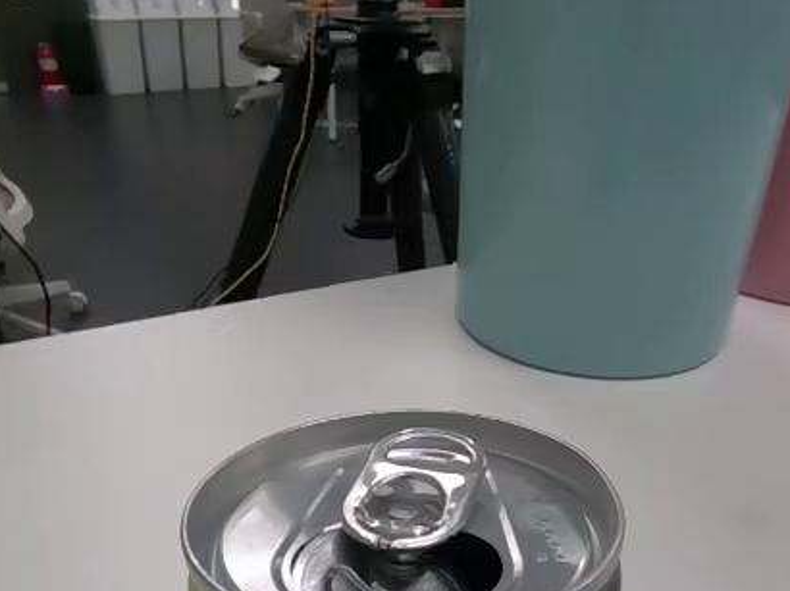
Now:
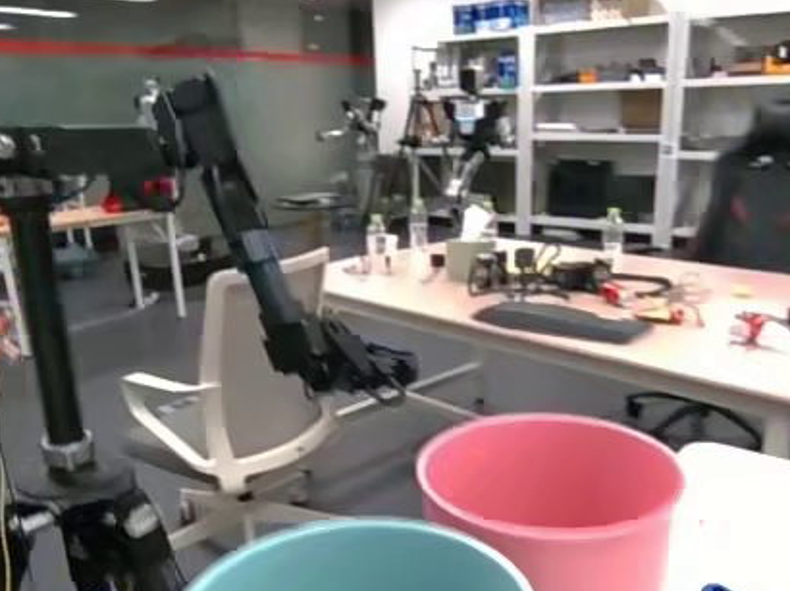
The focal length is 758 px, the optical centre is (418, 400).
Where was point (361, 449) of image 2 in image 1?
hidden
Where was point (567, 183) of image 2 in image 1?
out of view
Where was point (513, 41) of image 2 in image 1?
out of view
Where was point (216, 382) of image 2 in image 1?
hidden
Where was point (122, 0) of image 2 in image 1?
out of view
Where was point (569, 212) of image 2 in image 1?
out of view
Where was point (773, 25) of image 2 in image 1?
out of view
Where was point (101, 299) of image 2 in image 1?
hidden
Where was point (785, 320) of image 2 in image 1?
out of view
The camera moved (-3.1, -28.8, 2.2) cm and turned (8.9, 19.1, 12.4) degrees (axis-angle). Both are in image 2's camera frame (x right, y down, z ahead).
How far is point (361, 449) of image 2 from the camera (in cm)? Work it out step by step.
Match in image 1: hidden, so can't triangulate
Estimated depth ≈ 300.2 cm
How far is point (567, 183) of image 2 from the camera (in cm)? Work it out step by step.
Match in image 1: out of view, so can't triangulate
Estimated depth ≈ 749.3 cm
